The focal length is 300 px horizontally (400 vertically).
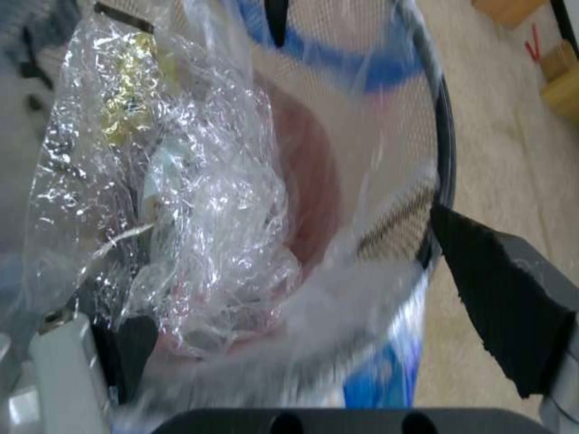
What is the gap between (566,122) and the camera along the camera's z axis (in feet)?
4.457

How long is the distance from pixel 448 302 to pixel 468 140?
43.1 centimetres

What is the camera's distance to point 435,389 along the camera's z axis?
1.967 ft

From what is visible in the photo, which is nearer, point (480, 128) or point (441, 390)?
point (441, 390)

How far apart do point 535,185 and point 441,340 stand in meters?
0.747

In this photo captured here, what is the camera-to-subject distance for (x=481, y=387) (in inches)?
26.17

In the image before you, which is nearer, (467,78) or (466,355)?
(466,355)

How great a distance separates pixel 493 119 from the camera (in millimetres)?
1013

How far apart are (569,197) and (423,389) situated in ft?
3.548

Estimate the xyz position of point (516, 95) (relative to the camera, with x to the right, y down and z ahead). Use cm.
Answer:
(91.4, -37.1, 116.0)

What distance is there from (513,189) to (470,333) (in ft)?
1.627

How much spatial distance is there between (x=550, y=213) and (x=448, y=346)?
2.462ft

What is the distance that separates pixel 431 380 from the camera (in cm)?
60.0

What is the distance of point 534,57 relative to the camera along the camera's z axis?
1.367 m

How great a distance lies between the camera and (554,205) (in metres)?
1.078

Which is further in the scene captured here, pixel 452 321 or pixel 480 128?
pixel 480 128

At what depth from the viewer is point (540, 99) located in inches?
50.09

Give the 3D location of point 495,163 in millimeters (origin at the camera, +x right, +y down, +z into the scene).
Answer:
(673, -135, 943)

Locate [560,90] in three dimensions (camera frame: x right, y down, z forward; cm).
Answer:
(119.0, -42.1, 126.9)

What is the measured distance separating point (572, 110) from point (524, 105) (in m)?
0.379

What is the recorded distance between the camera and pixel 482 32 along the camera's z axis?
114.5cm
